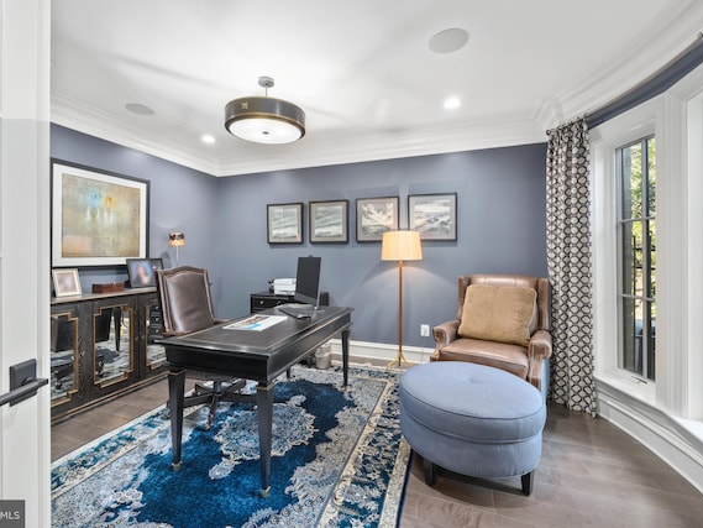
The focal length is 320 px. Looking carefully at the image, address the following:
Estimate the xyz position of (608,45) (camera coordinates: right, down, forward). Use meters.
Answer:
(1.67, -1.43, 2.20)

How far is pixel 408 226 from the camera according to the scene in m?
3.81

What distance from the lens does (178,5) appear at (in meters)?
1.72

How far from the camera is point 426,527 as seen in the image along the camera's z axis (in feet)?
5.02

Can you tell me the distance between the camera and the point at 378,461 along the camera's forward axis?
1974 millimetres

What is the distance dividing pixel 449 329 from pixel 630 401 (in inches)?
51.5

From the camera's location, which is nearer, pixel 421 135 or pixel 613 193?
pixel 613 193

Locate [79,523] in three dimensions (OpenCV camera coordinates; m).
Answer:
(-1.27, 1.21, 1.43)

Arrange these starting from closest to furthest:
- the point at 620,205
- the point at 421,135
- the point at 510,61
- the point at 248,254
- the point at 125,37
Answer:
the point at 125,37 → the point at 510,61 → the point at 620,205 → the point at 421,135 → the point at 248,254

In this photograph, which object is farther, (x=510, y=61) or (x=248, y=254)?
(x=248, y=254)

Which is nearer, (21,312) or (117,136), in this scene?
(21,312)

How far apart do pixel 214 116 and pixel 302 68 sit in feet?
4.12

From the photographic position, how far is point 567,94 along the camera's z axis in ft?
9.07

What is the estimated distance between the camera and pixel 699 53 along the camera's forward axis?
193cm

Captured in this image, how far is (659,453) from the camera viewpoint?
216 centimetres

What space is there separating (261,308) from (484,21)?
333 cm

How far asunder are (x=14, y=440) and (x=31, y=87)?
0.89m

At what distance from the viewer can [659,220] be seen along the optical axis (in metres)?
2.22

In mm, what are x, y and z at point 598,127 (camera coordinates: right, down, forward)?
(1981, -1097, 2714)

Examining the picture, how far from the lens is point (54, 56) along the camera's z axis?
6.77 feet

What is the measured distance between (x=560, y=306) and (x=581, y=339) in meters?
0.30

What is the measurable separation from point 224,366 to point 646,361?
306 cm

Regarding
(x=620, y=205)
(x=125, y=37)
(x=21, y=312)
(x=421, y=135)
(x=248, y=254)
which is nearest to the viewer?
(x=21, y=312)
